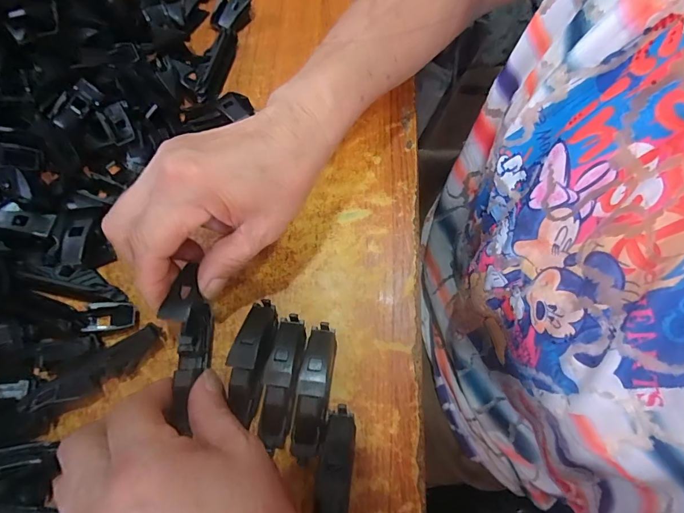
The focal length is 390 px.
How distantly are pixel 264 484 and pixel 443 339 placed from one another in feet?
0.818

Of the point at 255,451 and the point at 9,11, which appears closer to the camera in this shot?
the point at 255,451

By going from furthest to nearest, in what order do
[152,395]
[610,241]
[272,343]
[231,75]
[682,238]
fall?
[231,75]
[272,343]
[152,395]
[610,241]
[682,238]

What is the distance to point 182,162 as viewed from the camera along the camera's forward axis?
200 mm

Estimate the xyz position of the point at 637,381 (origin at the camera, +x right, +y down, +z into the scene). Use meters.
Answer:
(0.142, 0.060, 0.176)

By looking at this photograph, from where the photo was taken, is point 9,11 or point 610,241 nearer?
point 610,241

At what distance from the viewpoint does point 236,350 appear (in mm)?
244

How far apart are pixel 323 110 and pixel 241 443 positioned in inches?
7.46

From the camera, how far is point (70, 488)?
7.52 inches

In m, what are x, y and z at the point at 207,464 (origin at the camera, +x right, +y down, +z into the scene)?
(-0.062, 0.096, 0.185)

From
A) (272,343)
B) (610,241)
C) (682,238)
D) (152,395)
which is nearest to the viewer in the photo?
(682,238)

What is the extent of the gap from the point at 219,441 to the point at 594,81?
0.268 metres

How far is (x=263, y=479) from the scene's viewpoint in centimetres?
18.9

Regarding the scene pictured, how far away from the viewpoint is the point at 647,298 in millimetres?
166

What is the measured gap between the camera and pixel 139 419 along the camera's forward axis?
20.0cm

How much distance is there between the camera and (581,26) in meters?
0.193

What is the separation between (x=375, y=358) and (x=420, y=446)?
2.38 inches

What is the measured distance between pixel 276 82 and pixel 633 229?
11.89 inches

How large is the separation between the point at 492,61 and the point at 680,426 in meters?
0.732

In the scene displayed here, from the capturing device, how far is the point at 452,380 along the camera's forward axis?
0.372 meters

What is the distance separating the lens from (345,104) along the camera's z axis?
24.0cm

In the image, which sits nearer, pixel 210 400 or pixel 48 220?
pixel 210 400

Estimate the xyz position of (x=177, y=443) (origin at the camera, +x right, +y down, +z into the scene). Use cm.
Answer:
(-7.6, 8.7, 18.8)
